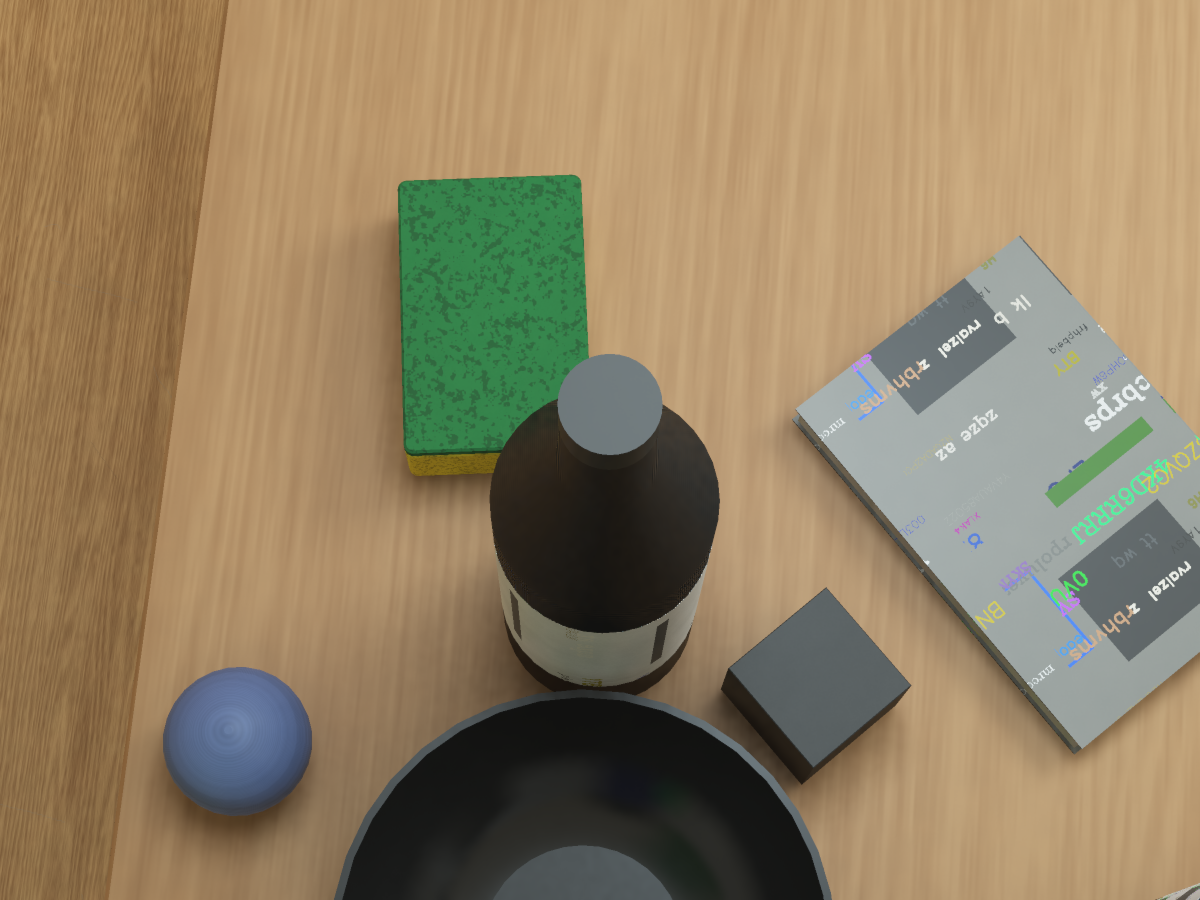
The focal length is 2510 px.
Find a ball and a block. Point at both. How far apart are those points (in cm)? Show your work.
Ball: pixel (237, 741), depth ≈ 93.5 cm
Block: pixel (814, 685), depth ≈ 95.0 cm
Difference in the image plane ≈ 21.7 cm
Depth difference = 95.0 − 93.5 = 1.5 cm
Total distance = √(difference in the image plane² + depth difference²) = √(21.7² + 1.5²) = 21.8 cm
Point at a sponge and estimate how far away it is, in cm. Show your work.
Pixel: (486, 311)
Edge pixels: (401, 327), (586, 323)
Size in pixels = √((586 − 401)² + (327 − 323)²) = 185 px
Physical size ≈ 7.3 cm
Depth = focal length × physical size / size in pixels = 2510 × 7.3 / 185 = 99.0 cm
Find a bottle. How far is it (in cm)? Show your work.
Pixel: (602, 531)
Edge pixels: (491, 519), (715, 527)
Size in pixels = √((715 − 491)² + (527 − 519)²) = 224 px
Physical size ≈ 7.3 cm
Depth = focal length × physical size / size in pixels = 2510 × 7.3 / 224 = 81.8 cm
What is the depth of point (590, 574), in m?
0.801
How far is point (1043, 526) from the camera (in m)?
1.001
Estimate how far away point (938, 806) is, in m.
0.988
